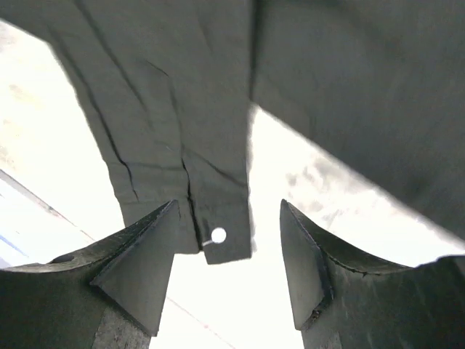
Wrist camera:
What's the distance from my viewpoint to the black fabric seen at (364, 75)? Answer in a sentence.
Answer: The distance between the camera and the black fabric seen at (364, 75) comes out to 17.9 centimeters.
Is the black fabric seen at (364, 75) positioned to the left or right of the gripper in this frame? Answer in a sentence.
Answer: With respect to the fingers, the black fabric seen at (364, 75) is located on the right.
